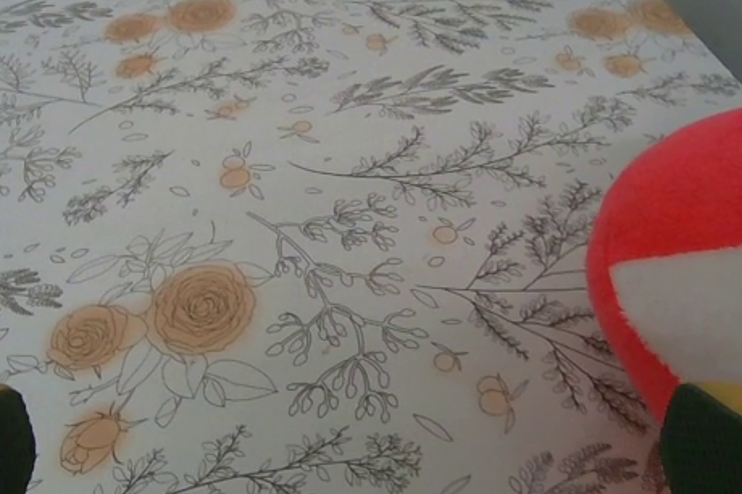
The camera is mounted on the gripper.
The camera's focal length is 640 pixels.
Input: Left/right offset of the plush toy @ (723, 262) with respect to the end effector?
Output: Close to 86 mm right.
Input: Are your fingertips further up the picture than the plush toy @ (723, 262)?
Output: No.
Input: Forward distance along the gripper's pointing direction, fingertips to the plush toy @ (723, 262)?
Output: 53 mm from the fingertips.
